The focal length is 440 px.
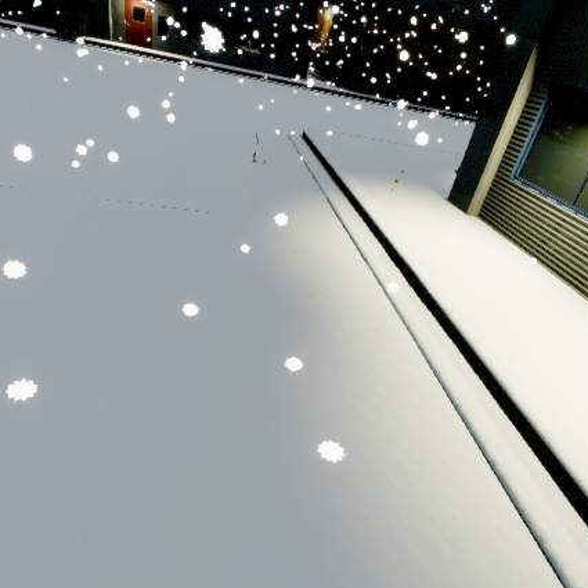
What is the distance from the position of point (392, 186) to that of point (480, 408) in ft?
20.0

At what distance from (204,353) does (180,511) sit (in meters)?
1.61

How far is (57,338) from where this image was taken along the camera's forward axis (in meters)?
3.80

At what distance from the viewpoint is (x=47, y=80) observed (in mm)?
14442

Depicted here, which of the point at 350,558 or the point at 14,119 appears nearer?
the point at 350,558

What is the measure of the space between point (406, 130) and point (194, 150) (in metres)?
13.2

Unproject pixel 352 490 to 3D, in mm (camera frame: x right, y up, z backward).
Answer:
(402, -1361, -2914)

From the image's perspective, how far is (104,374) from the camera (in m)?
3.51

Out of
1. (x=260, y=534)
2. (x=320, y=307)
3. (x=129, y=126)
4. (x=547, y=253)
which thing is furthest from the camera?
(x=129, y=126)

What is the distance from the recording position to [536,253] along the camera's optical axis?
7.22 m

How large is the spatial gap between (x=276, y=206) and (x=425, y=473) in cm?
576

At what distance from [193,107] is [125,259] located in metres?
11.6

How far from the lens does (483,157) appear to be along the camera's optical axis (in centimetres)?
863

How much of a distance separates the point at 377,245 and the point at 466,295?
6.22 ft

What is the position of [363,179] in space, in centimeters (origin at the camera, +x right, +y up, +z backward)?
(150, 241, -988)

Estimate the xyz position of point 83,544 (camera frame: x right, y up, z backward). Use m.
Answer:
(-1.15, -1.37, -2.29)

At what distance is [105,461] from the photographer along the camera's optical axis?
2783 mm

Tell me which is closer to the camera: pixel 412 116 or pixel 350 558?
pixel 350 558

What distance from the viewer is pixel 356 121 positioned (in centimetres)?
2031

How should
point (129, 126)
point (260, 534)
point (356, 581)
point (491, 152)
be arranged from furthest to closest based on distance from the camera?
point (129, 126) → point (491, 152) → point (260, 534) → point (356, 581)

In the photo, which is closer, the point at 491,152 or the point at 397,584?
the point at 397,584

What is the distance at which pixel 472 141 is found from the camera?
9.06 metres

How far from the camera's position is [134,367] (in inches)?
144
